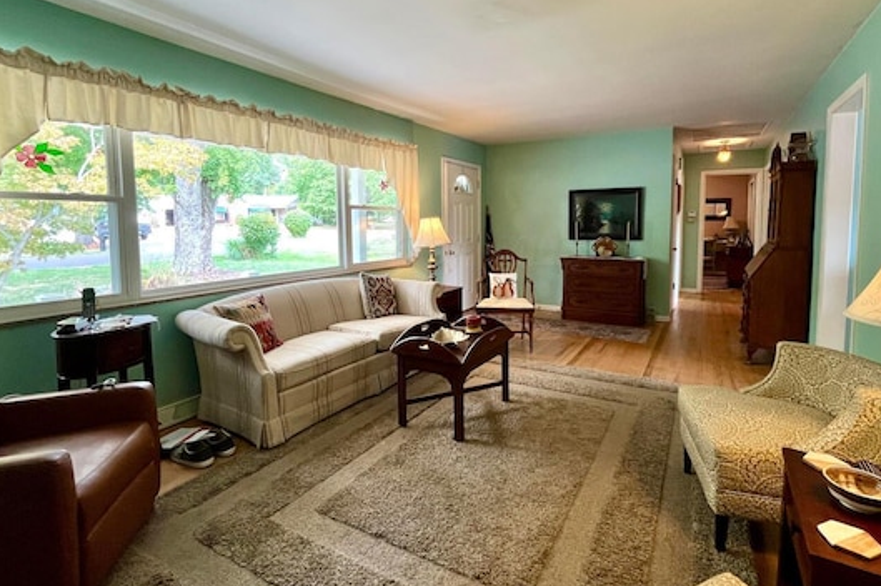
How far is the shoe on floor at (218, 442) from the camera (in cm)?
239.5
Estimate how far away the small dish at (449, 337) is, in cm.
293.0
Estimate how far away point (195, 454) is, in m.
2.289
